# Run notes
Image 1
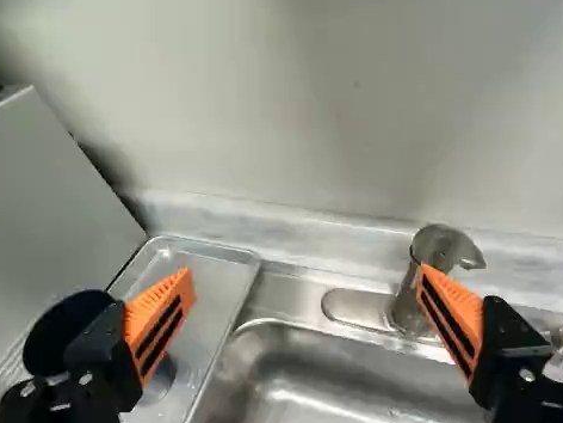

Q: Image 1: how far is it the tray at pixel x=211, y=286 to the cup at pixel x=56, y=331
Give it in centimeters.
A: 21.7 cm
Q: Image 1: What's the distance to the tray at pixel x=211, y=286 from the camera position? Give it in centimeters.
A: 50.1 cm
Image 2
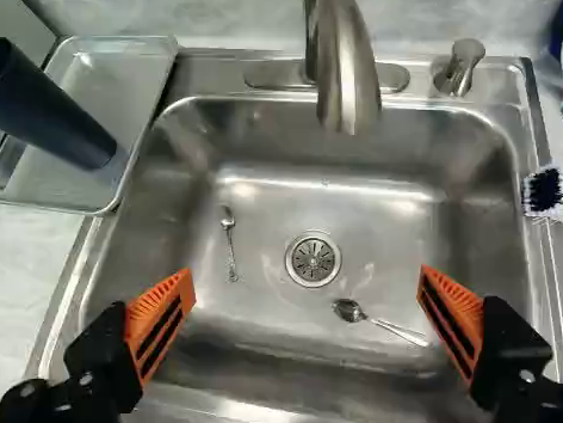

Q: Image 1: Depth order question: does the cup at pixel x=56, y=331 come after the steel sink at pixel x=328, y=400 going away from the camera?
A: no
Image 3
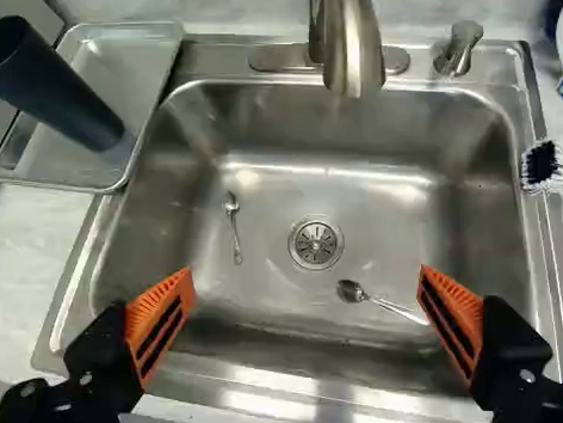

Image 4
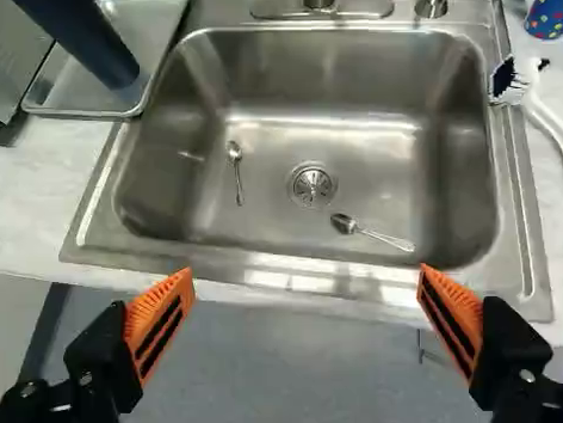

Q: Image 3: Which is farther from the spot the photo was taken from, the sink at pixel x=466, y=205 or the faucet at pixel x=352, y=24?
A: the sink
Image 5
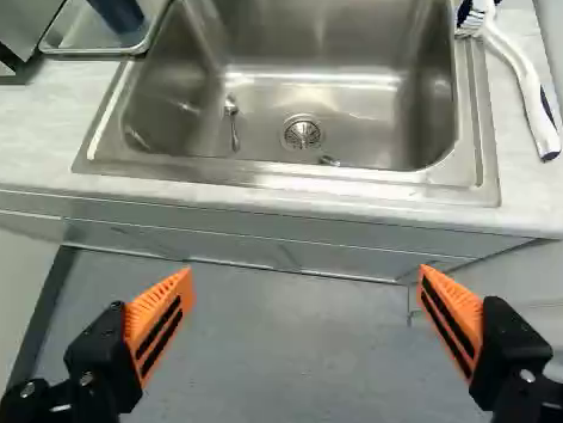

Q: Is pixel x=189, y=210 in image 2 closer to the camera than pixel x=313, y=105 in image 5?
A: yes
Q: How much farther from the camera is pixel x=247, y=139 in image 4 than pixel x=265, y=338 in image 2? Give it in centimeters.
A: 15.6 cm
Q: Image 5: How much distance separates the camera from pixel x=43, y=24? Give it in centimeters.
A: 56.2 cm
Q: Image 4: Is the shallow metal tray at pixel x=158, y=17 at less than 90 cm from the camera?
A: yes
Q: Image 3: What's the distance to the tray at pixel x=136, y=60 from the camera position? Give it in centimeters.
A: 52.4 cm
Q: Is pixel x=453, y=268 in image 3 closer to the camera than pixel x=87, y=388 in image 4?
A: no
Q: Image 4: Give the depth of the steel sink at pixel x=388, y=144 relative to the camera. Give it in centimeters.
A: 62.2 cm
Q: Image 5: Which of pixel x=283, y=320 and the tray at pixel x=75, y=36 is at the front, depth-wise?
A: the tray at pixel x=75, y=36
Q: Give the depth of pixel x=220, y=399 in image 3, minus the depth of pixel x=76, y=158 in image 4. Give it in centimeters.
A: -15.8 cm
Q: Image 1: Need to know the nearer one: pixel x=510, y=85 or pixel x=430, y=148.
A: pixel x=510, y=85
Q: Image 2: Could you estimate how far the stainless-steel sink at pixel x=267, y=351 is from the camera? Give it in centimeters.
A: 51.6 cm
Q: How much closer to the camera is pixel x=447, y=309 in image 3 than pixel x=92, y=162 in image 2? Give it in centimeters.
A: 30.1 cm
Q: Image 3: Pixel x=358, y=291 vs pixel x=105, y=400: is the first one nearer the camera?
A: no
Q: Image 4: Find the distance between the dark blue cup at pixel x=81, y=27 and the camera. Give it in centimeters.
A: 41.6 cm
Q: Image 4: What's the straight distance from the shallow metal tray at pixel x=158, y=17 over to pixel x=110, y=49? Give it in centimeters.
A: 16.7 cm
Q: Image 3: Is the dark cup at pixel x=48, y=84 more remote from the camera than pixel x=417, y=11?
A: no
